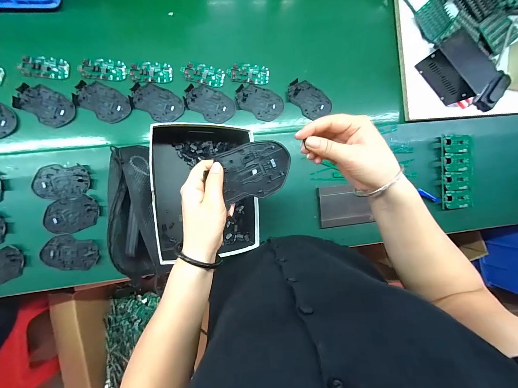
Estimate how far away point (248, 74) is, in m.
0.54
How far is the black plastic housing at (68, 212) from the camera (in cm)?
50.8
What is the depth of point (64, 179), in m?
0.50
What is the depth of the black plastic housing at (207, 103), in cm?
53.9
